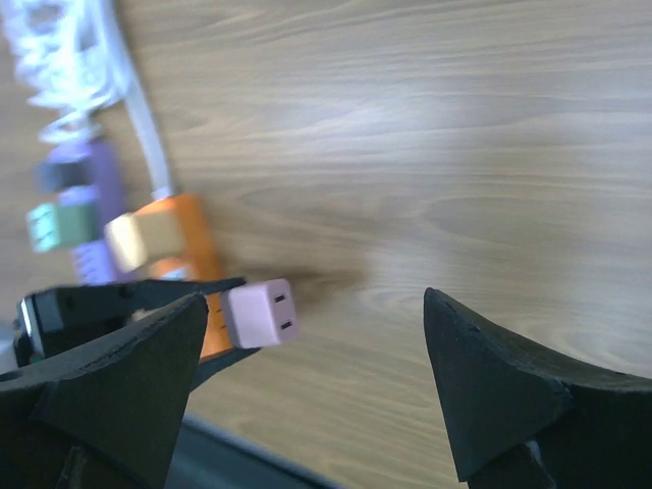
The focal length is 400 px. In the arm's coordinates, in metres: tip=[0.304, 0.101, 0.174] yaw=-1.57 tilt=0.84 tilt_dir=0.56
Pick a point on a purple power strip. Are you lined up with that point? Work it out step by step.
Purple power strip: pixel (96, 269)
Spot straight below the gripper: (433, 238)
Error right in the picture: about -0.346 m
Error up in the picture: about -0.054 m
Picture right, in the arm's axes = (cos(yaw), sin(yaw)) = (cos(-1.57), sin(-1.57)) = (0.001, -1.000)
Picture up, in the arm's axes = (-sin(yaw), cos(yaw)) = (1.000, 0.001)
Move = error right * picture right + error up * picture up = -0.346 * (0.001, -1.000) + (-0.054) * (1.000, 0.001) = (-0.054, 0.346) m
New position = tip + move = (0.304, 0.101) + (-0.054, 0.346) = (0.250, 0.447) m
Distance to move = sqrt((-0.054)^2 + 0.346^2) = 0.350 m
Lined up (within 0.02 m)? 0.350 >= 0.02, so no
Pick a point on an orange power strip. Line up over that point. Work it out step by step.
Orange power strip: pixel (198, 264)
Spot straight below the gripper: (433, 238)
Error right in the picture: about -0.201 m
Error up in the picture: about -0.035 m
Picture right, in the arm's axes = (cos(yaw), sin(yaw)) = (cos(-1.57), sin(-1.57)) = (0.001, -1.000)
Picture up, in the arm's axes = (-sin(yaw), cos(yaw)) = (1.000, 0.001)
Move = error right * picture right + error up * picture up = -0.201 * (0.001, -1.000) + (-0.035) * (1.000, 0.001) = (-0.035, 0.201) m
New position = tip + move = (0.304, 0.101) + (-0.035, 0.201) = (0.269, 0.302) m
Distance to move = sqrt((-0.035)^2 + 0.201^2) = 0.204 m
Lined up before the move (within 0.02 m)? 0.204 >= 0.02, so no
